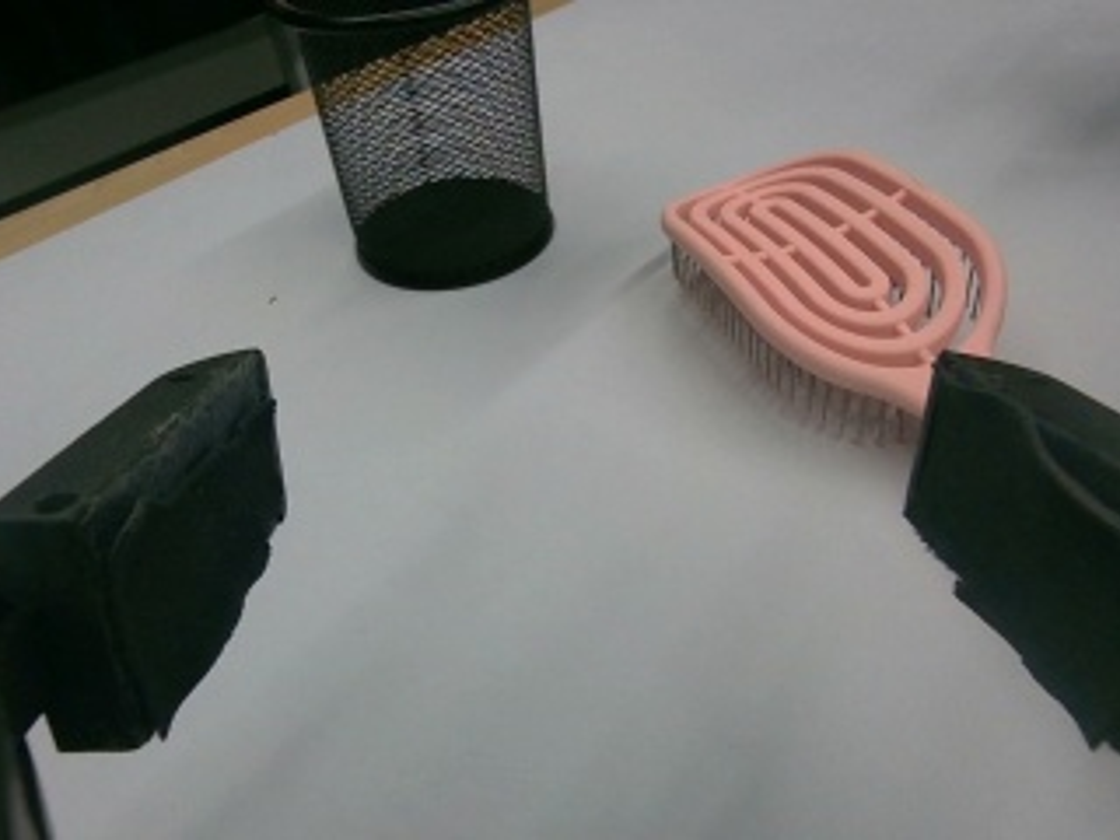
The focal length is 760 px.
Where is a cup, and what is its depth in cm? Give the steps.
Location: (432, 141)
Opposite edges: (331, 148), (540, 126)
Span in pixels = sqrt((540 - 331)**2 + (148 - 126)**2) = 210 px
Physical span ~ 7.5 cm
Depth = focal length * physical span / span in pixels = 760 * 7.5 / 210 = 27.1 cm
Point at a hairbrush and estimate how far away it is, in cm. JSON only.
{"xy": [848, 278], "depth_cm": 21.6}
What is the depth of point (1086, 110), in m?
0.365
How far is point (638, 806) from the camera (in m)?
0.145
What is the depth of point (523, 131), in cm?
27.3
